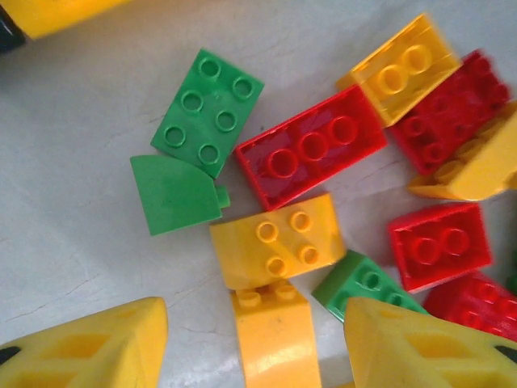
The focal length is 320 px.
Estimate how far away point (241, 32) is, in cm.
15.8
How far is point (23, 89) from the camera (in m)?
0.143
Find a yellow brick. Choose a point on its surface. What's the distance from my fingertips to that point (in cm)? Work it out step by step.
Where the fingertips would meet: at (256, 315), depth ≈ 9.3 cm
Yellow brick: at (275, 340), depth ≈ 13.1 cm
Ahead = object depth − fingertip depth = 13.1 − 9.3 = 3.8 cm
Right of the fingertips ≈ 0.8 cm
Down from the fingertips ≈ 2.5 cm
Distance = √(ahead² + right² + down²) = √(3.8² + 0.8² + 2.5²) = 4.6 cm
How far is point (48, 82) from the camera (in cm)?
14.4
